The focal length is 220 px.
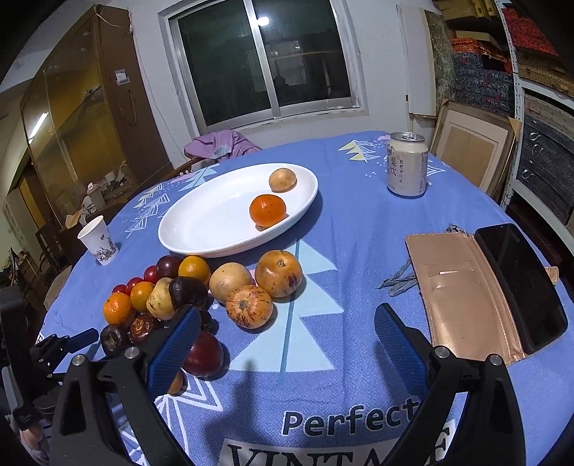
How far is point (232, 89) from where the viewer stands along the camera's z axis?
119.4cm

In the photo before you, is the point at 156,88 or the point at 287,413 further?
the point at 156,88

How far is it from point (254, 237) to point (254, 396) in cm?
15.4

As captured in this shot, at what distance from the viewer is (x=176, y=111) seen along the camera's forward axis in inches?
44.69

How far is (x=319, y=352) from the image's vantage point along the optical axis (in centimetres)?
15.8

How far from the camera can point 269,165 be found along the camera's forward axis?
1.330ft

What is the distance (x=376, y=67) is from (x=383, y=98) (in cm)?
22.0

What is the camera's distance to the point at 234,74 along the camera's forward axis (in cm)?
112.0

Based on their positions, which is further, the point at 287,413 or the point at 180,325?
the point at 287,413

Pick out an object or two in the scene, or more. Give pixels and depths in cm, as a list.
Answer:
- dark red plum [204,354]: 14.4 cm
- opened drink can [406,165]: 26.2 cm
- open wallet case [466,286]: 15.5 cm

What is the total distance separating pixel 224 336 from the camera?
0.187 metres

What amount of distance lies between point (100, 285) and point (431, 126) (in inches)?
70.04

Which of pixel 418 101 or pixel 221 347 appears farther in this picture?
pixel 418 101

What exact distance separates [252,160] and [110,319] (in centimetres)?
48.2

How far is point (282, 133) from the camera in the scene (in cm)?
128.8

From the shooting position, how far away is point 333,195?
13.33 inches

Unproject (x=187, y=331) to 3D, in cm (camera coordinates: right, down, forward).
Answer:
(-4.8, 4.1, 9.2)

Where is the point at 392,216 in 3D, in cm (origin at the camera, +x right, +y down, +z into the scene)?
(13.8, -3.7, 26.8)
